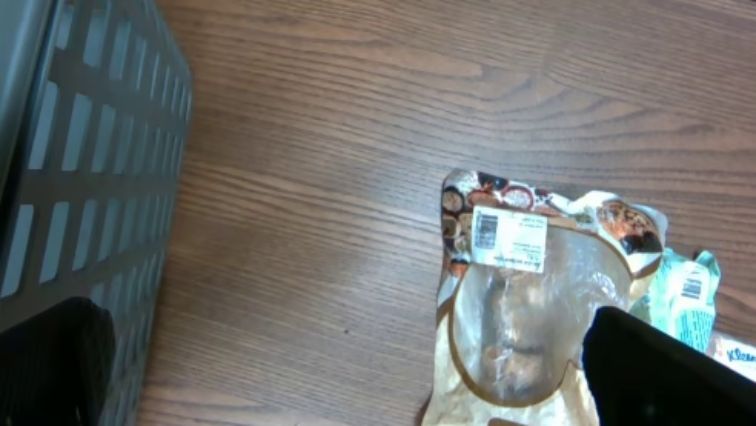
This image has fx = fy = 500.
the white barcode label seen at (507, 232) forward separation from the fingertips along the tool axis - 211 millimetres
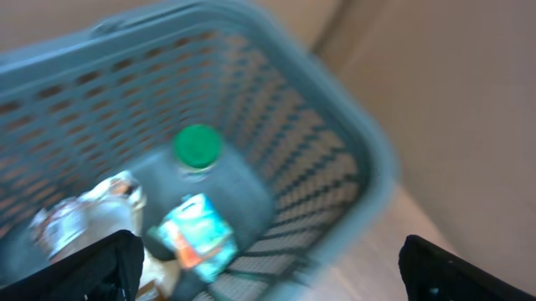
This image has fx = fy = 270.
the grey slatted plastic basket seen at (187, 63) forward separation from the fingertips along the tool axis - 286 millimetres
